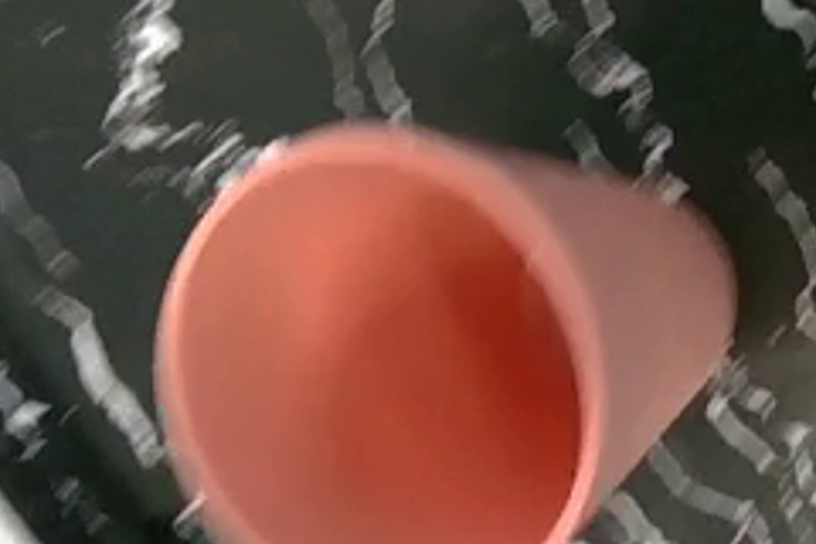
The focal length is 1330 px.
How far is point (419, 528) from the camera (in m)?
0.27
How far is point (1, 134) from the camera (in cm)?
40.7
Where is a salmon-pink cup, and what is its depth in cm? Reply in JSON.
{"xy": [430, 338], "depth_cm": 32.0}
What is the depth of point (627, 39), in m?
0.33
